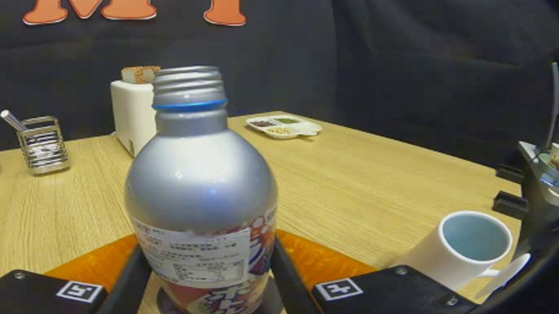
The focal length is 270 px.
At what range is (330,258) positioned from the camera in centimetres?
11.3

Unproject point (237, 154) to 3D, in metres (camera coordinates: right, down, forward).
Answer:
(-0.016, -0.001, 0.100)

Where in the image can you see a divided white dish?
(283, 125)

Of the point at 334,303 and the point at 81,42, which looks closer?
the point at 334,303

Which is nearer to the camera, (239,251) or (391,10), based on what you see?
(239,251)

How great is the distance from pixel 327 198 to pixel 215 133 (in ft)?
0.79

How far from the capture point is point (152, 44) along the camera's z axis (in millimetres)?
471

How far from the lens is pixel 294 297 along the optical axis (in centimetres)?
9.4

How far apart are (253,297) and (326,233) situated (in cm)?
13.2

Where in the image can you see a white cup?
[460,248]

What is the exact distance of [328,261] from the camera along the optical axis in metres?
0.11

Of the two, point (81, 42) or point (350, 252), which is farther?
point (81, 42)

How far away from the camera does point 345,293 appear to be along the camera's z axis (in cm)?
8.0

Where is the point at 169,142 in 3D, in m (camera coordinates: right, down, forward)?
(-0.041, -0.006, 0.093)

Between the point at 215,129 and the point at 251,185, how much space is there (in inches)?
1.10

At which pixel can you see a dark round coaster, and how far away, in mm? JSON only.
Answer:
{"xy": [175, 313], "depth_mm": 131}

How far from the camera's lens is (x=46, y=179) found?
0.26 metres

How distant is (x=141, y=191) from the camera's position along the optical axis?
8.7cm

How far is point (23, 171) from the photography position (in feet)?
0.84

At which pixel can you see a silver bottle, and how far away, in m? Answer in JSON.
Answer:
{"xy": [201, 196], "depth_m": 0.088}

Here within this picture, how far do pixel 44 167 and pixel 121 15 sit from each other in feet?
1.25

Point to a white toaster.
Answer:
(132,115)

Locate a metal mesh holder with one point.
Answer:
(43, 145)
